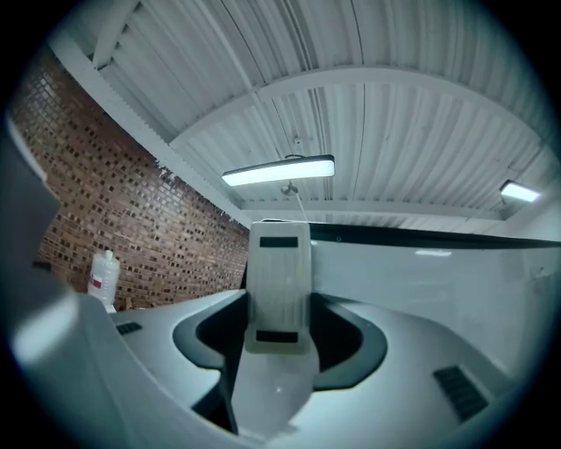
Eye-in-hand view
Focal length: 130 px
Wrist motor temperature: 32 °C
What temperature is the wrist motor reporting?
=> 32 °C
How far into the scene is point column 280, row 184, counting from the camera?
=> 201 centimetres
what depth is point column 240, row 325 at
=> 8 centimetres
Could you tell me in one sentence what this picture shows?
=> A fisheye view looks past a gripper holding a pale block-like object with two dark rectangles, with a brick wall, a white bottle and a corrugated white ceiling with lights behind it.
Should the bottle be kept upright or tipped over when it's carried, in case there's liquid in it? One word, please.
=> Upright
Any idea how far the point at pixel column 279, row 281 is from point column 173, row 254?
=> 195 centimetres
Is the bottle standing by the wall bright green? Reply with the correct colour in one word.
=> White
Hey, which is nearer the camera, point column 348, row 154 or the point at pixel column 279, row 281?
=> The point at pixel column 279, row 281
